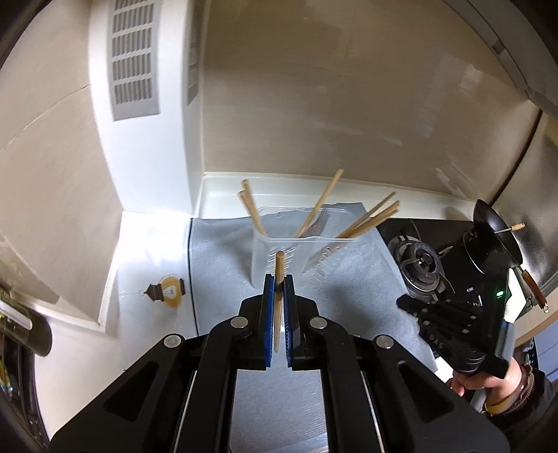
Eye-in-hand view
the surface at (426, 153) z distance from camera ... 50.8 centimetres
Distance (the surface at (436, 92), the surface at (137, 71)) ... 62.6 centimetres
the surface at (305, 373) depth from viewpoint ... 28.1 centimetres
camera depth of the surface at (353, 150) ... 48.9 centimetres
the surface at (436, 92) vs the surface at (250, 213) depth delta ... 11.9 centimetres
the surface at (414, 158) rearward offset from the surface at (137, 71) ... 34.6 centimetres
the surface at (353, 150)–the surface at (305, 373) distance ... 49.3 centimetres
